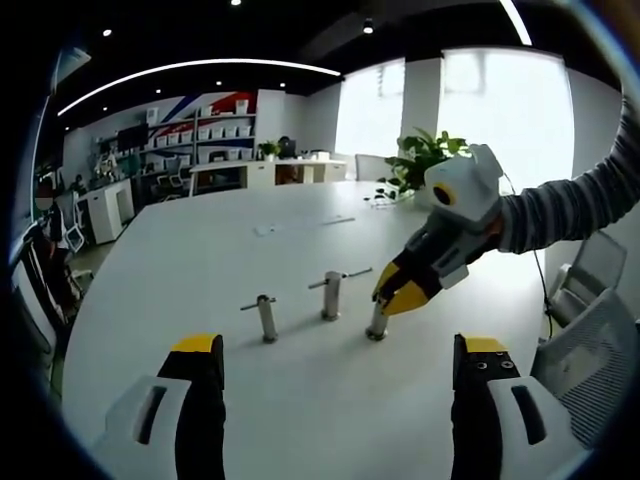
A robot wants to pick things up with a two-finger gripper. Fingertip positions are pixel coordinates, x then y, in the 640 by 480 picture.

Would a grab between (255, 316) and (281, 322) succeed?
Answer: Yes

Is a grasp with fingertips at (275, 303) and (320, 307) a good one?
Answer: No

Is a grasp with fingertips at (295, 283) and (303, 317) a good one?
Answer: No

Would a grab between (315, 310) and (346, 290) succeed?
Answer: Yes

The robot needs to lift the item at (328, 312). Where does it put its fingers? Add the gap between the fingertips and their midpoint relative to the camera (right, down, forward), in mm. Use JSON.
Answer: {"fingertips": [[314, 291], [343, 305]], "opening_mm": 42, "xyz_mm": [-6, 65, 252]}

